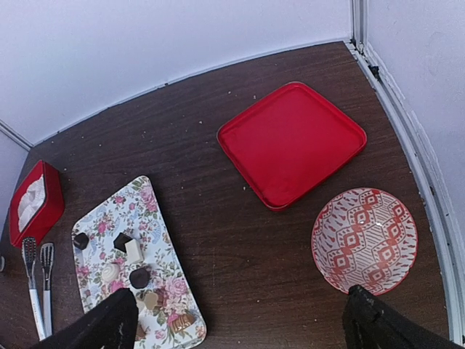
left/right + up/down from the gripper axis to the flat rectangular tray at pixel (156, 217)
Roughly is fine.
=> Move the gripper 0.13m left and 0.13m down.
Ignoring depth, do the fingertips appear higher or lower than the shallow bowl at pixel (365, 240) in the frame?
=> The fingertips are lower in the frame.
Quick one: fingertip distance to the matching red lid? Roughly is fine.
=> Looks like 0.31m.
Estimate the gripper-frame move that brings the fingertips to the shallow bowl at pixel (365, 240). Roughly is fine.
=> You'd move 0.14m right, 0.08m down and 0.13m forward.
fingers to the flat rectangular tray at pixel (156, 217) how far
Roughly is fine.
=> 0.32m, roughly.
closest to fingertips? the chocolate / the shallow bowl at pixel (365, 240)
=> Closest is the shallow bowl.
